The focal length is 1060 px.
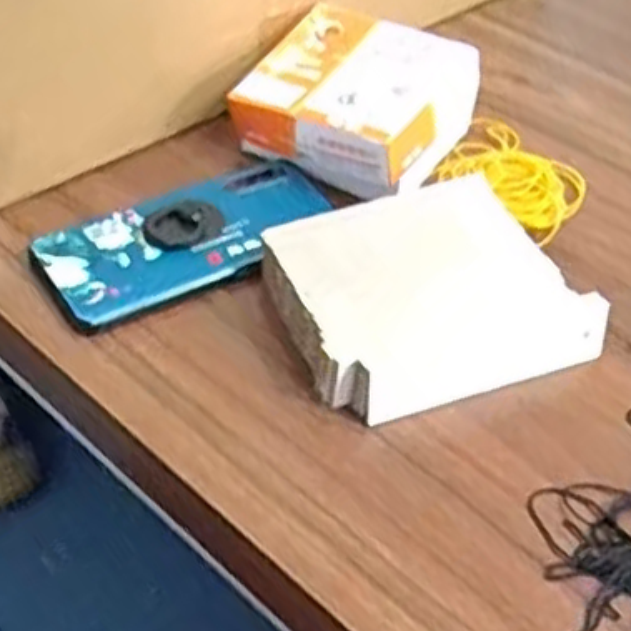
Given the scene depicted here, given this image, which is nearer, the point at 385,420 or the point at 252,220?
the point at 385,420

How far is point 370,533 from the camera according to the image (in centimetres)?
44.4

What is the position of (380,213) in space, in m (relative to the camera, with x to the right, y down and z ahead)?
(0.032, -0.051, 0.535)

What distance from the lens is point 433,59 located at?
617 millimetres

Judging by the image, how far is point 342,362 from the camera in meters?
0.473

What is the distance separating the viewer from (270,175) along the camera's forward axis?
0.597 m

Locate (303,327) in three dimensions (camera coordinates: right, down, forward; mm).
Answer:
(-6, 6, 515)

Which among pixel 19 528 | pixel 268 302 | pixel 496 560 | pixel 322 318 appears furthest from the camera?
pixel 19 528

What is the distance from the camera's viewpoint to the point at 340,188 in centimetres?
59.6

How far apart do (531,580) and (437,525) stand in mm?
44

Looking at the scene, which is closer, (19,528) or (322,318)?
(322,318)

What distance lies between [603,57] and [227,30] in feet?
0.947

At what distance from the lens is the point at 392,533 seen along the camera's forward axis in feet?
1.455

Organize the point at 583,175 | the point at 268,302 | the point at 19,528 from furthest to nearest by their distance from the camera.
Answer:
the point at 19,528 > the point at 583,175 > the point at 268,302

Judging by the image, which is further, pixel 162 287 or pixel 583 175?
pixel 583 175

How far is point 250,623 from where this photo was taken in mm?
1249

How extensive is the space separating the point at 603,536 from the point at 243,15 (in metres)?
0.350

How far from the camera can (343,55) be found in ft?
1.988

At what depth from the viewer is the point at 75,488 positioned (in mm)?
1272

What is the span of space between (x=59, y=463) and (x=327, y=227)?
2.787 feet

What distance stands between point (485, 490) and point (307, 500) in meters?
0.078

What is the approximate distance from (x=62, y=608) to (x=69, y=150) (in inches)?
32.46

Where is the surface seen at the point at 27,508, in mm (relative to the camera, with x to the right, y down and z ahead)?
(-351, 236, 1270)
